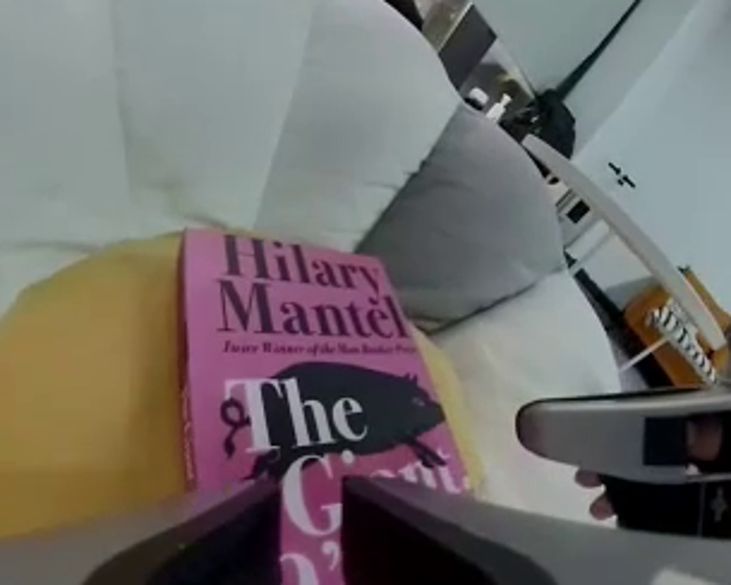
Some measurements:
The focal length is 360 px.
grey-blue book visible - False.
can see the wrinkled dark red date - False.
